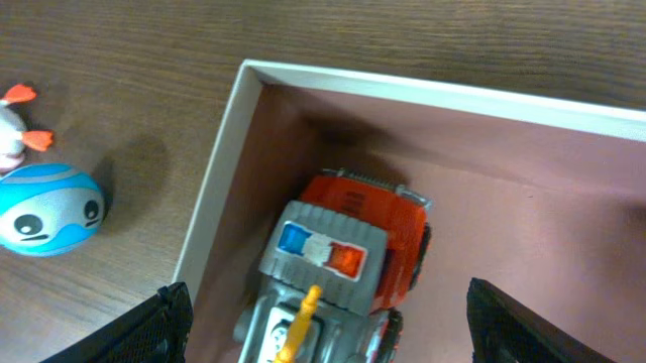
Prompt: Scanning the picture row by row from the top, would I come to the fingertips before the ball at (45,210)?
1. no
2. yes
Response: 1

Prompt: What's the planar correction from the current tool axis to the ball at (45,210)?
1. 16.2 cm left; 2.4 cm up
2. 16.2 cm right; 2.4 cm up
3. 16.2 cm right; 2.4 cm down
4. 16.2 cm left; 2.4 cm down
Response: 4

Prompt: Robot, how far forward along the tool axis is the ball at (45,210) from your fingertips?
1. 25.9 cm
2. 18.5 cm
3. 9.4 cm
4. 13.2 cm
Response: 3

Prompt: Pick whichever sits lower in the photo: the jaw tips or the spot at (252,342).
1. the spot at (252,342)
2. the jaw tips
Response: 1

